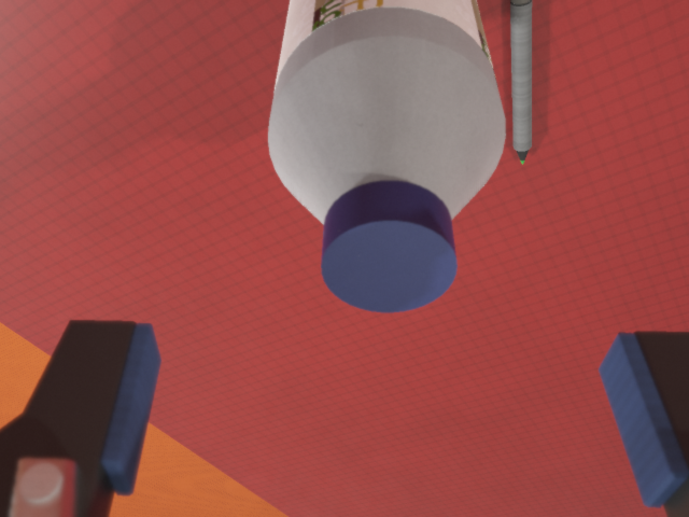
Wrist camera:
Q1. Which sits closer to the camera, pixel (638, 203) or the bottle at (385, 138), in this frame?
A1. the bottle at (385, 138)

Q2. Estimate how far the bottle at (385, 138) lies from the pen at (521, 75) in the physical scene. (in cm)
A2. 14.3 cm

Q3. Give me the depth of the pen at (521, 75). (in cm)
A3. 27.2 cm

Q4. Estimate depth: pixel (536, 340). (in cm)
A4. 41.1 cm

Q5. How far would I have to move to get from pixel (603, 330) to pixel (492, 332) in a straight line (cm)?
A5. 6.4 cm

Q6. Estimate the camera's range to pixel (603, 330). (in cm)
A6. 40.2 cm

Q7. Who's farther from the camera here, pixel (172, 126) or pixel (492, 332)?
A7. pixel (492, 332)

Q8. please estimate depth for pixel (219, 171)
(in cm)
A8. 32.1 cm

